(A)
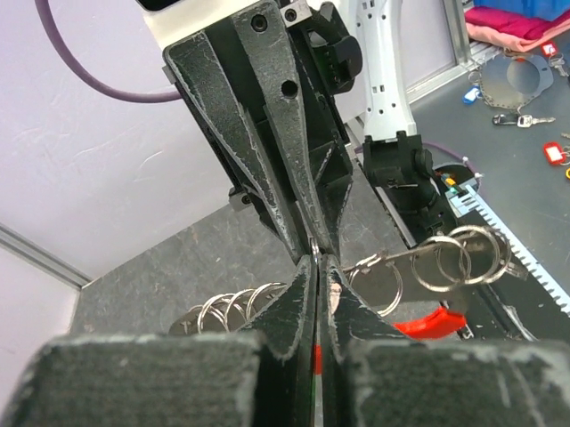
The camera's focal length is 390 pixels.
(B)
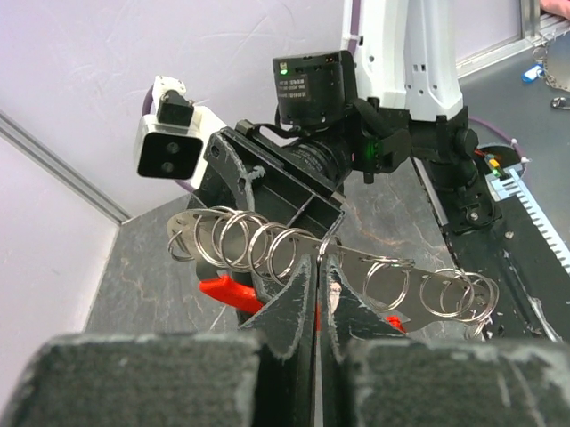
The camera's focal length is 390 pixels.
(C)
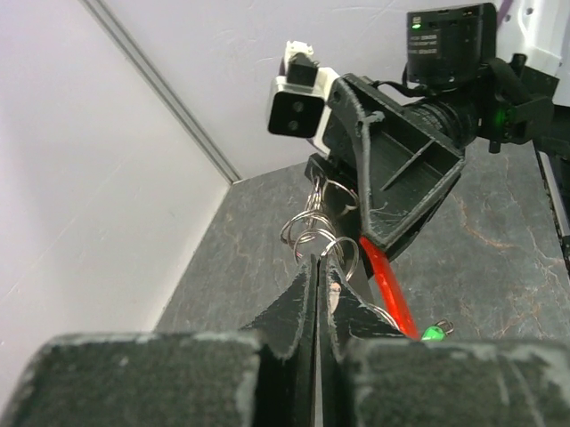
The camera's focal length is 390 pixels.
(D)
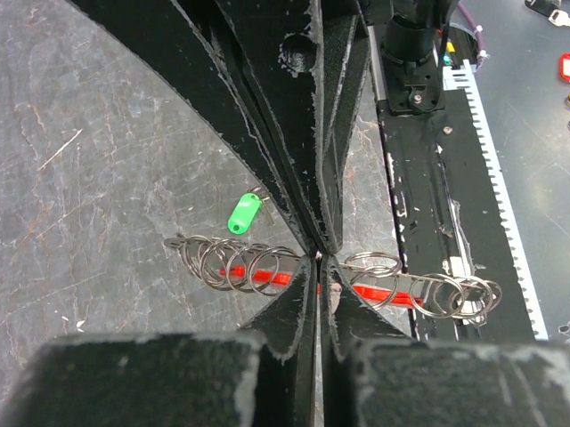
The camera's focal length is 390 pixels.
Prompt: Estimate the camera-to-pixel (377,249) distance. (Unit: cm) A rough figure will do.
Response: 40 cm

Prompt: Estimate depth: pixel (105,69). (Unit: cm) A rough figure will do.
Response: 54 cm

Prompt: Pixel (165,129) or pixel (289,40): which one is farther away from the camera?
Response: Pixel (165,129)

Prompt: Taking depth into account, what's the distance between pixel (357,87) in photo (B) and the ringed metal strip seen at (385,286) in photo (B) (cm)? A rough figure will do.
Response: 24 cm

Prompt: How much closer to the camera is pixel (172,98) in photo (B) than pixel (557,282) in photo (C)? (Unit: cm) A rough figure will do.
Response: 14 cm

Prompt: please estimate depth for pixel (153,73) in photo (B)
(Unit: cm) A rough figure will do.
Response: 77 cm

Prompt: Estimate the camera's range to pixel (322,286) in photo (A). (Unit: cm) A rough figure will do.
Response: 11 cm

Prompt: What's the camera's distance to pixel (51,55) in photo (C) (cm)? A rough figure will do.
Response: 75 cm

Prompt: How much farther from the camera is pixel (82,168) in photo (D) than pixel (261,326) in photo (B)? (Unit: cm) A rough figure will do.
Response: 40 cm

